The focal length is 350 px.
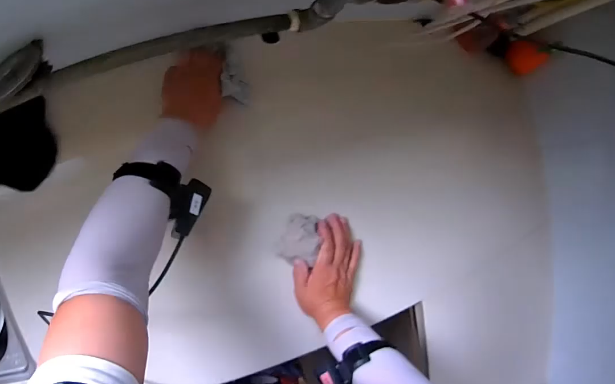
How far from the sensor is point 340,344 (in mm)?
464

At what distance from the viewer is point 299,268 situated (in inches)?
20.68

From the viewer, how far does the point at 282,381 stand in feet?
2.261

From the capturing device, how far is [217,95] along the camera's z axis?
47.2 cm

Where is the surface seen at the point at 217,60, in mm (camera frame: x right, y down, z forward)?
(-122, -193, 472)

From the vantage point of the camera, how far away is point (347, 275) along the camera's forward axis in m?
0.544

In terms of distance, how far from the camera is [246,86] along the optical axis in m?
0.508

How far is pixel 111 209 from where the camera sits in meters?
0.293

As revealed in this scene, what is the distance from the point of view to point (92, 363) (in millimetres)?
181

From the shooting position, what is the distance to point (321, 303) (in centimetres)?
51.7
